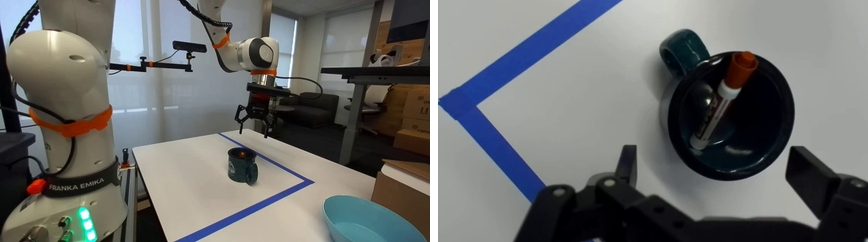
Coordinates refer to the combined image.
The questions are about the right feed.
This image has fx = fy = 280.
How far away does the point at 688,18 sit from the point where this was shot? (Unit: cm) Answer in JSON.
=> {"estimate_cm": 29.8}
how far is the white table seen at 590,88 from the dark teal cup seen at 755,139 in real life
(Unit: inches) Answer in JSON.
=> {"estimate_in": 6.8}
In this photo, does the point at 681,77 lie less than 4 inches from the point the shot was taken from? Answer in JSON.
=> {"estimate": false}
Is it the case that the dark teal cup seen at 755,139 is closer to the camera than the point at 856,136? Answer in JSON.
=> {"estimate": true}
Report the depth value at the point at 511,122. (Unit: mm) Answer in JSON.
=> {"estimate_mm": 294}
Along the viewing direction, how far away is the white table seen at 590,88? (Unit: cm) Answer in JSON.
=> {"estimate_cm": 29.7}
